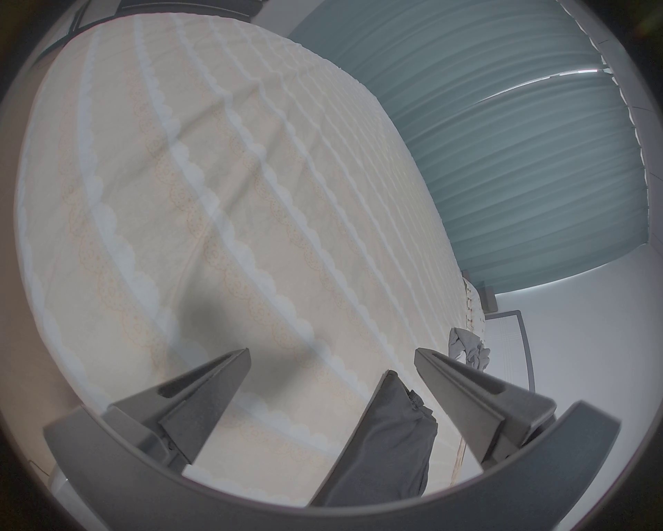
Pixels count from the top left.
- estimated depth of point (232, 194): 14 centimetres
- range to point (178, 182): 10 centimetres
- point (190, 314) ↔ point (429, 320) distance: 47 centimetres
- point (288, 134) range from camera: 20 centimetres
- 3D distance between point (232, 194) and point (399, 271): 30 centimetres
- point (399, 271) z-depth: 33 centimetres
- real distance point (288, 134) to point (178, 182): 16 centimetres
